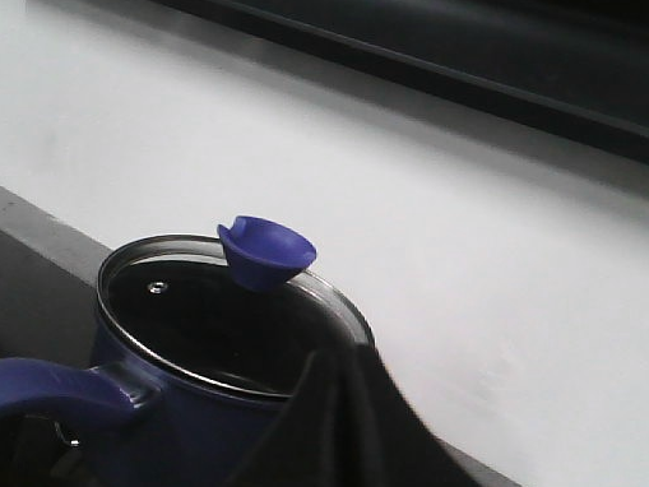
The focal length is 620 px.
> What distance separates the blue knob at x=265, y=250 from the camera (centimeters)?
39.3 cm
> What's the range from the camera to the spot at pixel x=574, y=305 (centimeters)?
54.0 cm
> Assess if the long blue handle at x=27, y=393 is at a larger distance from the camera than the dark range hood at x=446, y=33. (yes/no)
no
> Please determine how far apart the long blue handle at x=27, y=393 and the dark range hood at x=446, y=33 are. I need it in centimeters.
41.8 cm
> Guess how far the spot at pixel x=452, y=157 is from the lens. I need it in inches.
22.7 in
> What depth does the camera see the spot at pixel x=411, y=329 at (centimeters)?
61.6 cm
